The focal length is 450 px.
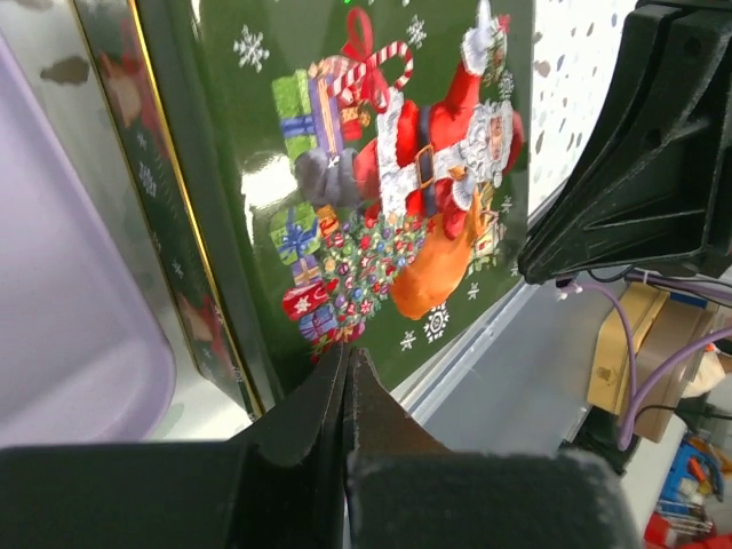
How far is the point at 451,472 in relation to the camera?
0.105 feet

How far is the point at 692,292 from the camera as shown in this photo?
71.5cm

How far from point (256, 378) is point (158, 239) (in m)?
0.06

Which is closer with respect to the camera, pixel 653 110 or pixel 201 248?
pixel 201 248

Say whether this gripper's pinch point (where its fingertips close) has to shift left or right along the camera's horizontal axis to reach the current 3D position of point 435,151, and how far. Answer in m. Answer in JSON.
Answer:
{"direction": "right", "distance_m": 0.031}

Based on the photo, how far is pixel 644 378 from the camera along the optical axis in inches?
27.19

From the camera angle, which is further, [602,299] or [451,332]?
[602,299]

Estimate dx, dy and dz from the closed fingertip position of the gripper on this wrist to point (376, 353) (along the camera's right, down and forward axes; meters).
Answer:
(0.009, 0.004, 0.021)

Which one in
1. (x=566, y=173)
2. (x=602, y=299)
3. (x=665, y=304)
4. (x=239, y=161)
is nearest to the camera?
(x=239, y=161)

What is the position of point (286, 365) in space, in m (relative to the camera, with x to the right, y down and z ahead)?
(-0.027, 0.027, 0.138)

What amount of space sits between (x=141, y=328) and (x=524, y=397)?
0.47 meters

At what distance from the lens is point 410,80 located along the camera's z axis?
147 mm

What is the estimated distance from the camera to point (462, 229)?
0.19 metres

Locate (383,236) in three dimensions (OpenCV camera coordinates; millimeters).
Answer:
(4, -15, 156)

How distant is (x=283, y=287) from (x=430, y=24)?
0.328ft

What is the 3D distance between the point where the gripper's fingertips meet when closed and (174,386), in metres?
0.08

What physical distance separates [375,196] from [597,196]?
0.11 meters

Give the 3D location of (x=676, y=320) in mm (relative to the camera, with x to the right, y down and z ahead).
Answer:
(500, 70, 728)

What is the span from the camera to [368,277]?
0.16m

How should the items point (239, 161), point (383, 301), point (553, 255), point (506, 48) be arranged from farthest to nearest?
1. point (553, 255)
2. point (506, 48)
3. point (383, 301)
4. point (239, 161)

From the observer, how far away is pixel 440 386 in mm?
363

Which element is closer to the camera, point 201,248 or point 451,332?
point 201,248

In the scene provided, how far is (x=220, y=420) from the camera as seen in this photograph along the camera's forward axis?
209 millimetres

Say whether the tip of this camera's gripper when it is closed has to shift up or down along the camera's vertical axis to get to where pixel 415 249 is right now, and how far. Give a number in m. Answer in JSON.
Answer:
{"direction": "up", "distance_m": 0.035}

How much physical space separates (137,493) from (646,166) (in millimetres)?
219

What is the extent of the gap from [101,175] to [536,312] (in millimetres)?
440

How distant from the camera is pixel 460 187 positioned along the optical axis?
184mm
